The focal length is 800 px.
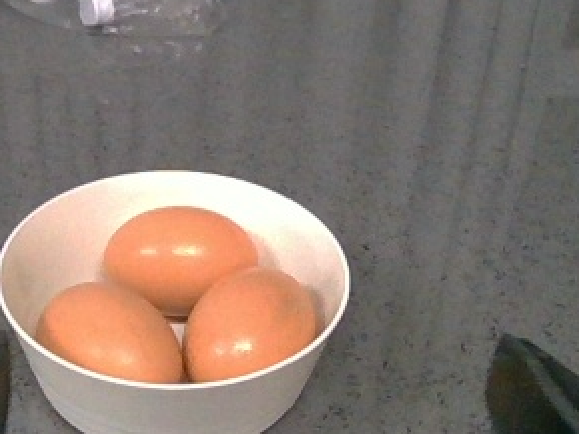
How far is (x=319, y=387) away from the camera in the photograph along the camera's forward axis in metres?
0.296

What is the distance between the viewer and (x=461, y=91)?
53.4cm

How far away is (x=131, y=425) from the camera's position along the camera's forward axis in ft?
0.790

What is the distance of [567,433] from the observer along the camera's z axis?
0.290 ft

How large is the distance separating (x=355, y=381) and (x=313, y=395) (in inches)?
0.71

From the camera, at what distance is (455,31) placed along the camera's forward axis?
24.71 inches

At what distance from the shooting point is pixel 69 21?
1.923 ft

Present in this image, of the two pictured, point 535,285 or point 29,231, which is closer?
point 29,231

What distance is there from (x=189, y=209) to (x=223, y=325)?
2.57 inches

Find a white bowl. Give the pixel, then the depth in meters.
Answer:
(175, 399), 0.229 meters

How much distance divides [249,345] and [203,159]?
0.641ft

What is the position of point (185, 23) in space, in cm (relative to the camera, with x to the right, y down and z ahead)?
(-7.8, -14.6, 58.7)

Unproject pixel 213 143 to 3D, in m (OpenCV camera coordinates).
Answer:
(-0.043, -0.042, 0.447)

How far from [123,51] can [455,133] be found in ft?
0.759

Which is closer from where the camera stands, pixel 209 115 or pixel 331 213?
pixel 331 213

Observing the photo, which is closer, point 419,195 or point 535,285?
point 535,285

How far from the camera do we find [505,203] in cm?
41.9

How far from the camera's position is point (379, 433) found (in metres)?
0.281
